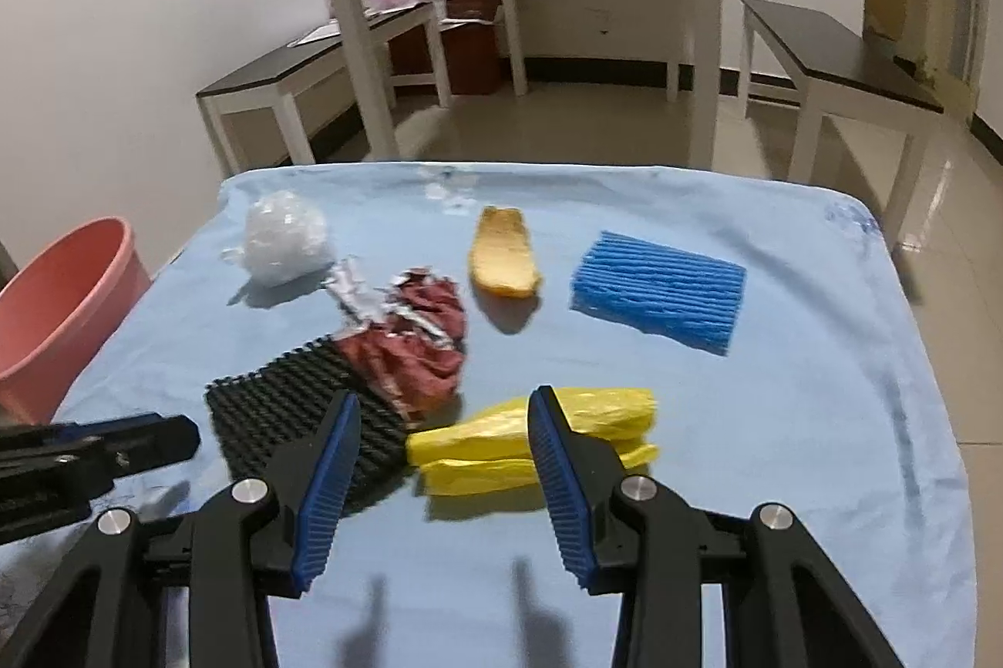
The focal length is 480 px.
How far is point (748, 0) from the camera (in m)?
1.049
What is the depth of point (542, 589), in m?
0.142
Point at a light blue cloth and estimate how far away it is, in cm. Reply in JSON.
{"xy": [443, 636], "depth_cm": 13.4}
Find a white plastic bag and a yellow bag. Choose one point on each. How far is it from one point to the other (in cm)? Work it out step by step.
White plastic bag: pixel (285, 229), depth ≈ 28.1 cm
Yellow bag: pixel (610, 414), depth ≈ 16.7 cm
Gap across the image ≈ 18.1 cm
Depth gap = 28.1 − 16.7 = 11.4 cm
Straight-line distance = √(gap across the image² + depth gap²) = √(18.1² + 11.4²) = 21.4 cm
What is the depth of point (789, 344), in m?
0.191
